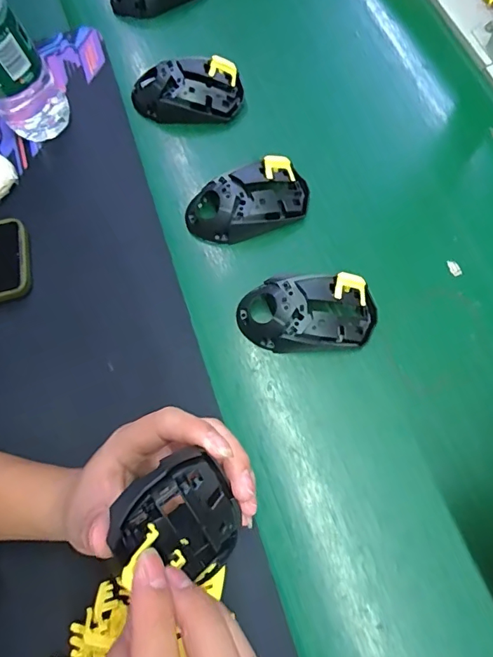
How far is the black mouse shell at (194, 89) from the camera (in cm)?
48.4
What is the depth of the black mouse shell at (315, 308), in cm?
40.1
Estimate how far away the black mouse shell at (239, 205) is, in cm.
43.8
